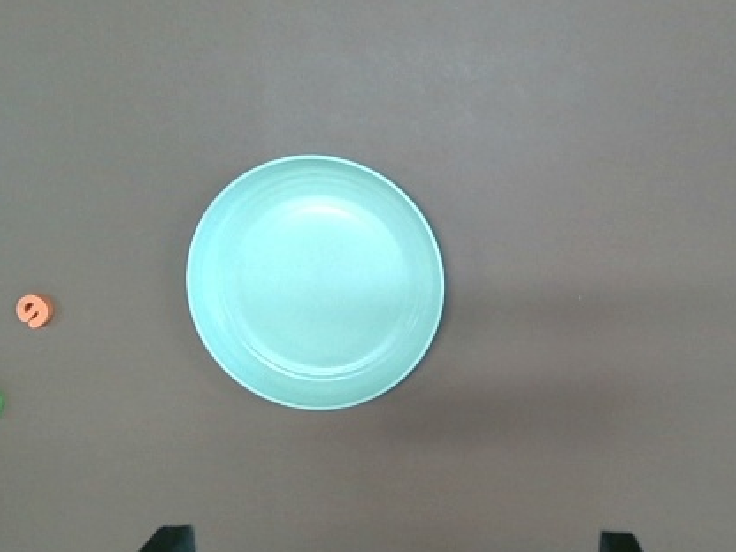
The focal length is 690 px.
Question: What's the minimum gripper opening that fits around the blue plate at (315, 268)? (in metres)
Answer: About 0.197 m, judging by the image.

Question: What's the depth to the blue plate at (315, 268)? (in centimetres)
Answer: Around 54.6 cm.

